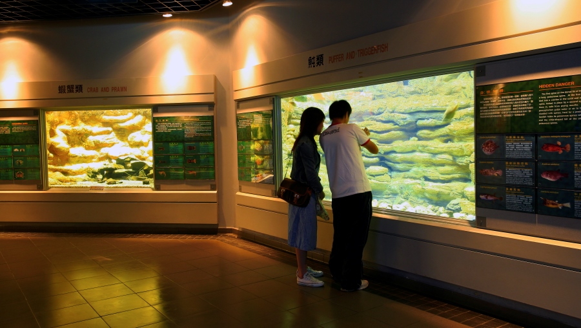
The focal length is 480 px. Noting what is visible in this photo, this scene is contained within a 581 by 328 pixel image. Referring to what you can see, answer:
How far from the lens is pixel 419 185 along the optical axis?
5.09m

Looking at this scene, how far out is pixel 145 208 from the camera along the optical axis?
8492 millimetres

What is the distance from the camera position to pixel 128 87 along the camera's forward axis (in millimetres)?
8406

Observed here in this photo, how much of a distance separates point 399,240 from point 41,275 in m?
4.28

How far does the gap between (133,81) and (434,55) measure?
565 centimetres

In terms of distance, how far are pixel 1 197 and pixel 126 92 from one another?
3.12 meters

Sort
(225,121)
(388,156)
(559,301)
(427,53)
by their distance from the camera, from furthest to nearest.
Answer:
(225,121) > (388,156) > (427,53) > (559,301)

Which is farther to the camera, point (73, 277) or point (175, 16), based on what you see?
point (175, 16)

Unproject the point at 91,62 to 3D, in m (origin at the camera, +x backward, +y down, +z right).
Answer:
(-8.66, -1.83, -3.58)

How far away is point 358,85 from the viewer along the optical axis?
558 centimetres

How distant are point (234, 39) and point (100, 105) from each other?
270 cm

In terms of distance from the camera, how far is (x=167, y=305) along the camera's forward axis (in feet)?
15.2

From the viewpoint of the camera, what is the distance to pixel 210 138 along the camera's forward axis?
8.29 m

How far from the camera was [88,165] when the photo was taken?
9102mm

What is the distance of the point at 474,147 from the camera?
445cm

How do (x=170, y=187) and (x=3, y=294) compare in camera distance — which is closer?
(x=3, y=294)

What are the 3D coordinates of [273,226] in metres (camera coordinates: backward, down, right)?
(-6.96, 0.90, -0.25)

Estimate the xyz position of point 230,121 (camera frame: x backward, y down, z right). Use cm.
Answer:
(-816, -72, -102)

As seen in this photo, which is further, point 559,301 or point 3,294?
point 3,294

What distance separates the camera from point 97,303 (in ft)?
15.5

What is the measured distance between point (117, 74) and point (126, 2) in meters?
1.56

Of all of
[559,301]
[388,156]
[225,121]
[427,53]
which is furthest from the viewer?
[225,121]

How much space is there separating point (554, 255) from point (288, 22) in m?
4.52
